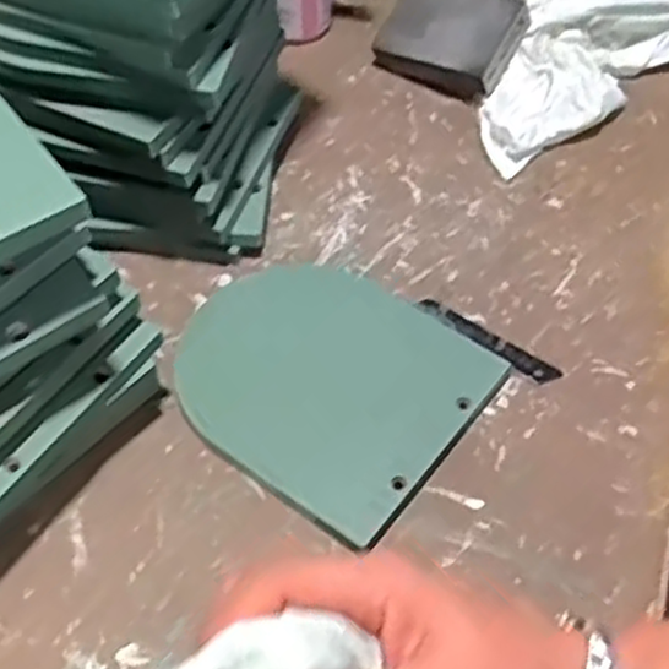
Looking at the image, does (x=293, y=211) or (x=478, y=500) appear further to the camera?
(x=293, y=211)

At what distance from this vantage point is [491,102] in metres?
0.707

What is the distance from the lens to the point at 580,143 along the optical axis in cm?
69.4

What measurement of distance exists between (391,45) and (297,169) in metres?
0.137

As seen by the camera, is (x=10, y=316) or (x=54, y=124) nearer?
(x=10, y=316)

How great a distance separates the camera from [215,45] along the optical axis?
0.525 m

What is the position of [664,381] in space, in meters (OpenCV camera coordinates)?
(0.199, 0.028, 0.556)

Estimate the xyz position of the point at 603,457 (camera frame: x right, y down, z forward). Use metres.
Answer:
(0.154, 0.070, 0.527)

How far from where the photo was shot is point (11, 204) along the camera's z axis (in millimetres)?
386

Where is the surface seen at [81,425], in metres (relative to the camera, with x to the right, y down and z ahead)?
(-0.131, 0.047, 0.475)

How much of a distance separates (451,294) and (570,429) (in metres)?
0.120

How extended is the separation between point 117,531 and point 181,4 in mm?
278

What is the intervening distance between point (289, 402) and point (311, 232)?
150mm

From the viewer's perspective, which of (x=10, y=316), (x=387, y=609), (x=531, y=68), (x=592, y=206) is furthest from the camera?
(x=531, y=68)

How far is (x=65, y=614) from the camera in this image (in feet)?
1.545

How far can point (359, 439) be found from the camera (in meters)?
0.523

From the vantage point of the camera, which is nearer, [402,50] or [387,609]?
[387,609]

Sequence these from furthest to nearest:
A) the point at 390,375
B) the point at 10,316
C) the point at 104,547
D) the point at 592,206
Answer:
the point at 592,206 > the point at 390,375 > the point at 104,547 > the point at 10,316

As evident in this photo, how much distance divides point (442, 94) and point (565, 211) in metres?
0.156

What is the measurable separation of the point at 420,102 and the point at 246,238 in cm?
21.2

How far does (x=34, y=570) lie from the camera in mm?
485

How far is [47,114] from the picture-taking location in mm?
551

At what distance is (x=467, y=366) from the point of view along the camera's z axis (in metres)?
0.555
